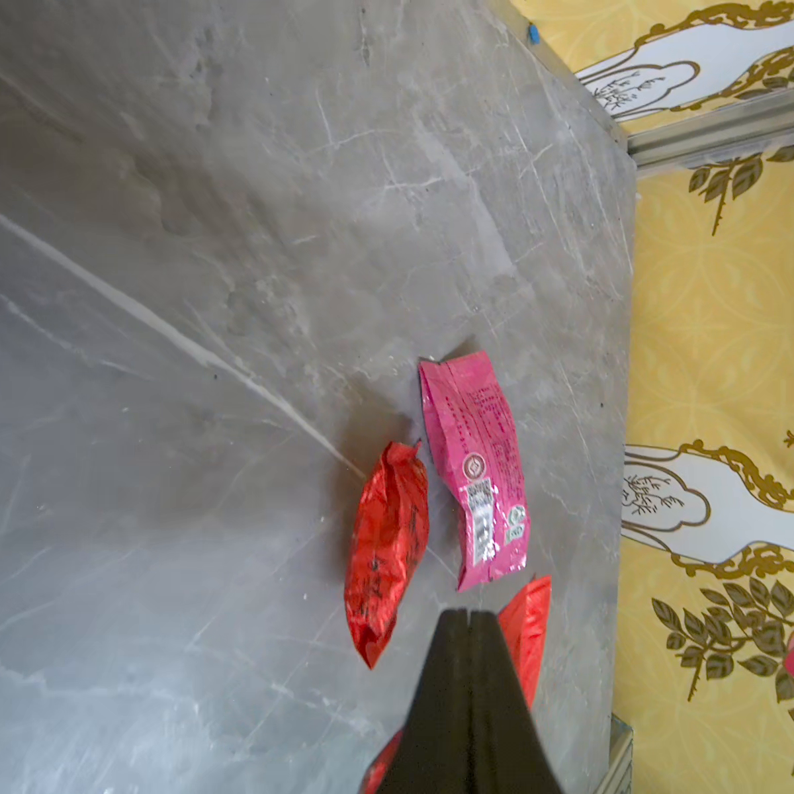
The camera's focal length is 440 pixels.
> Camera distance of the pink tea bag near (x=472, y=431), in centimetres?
26.6
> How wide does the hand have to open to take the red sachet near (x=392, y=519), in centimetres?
3.3
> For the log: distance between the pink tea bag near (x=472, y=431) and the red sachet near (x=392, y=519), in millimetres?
76
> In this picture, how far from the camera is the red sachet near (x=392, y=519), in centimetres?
21.0
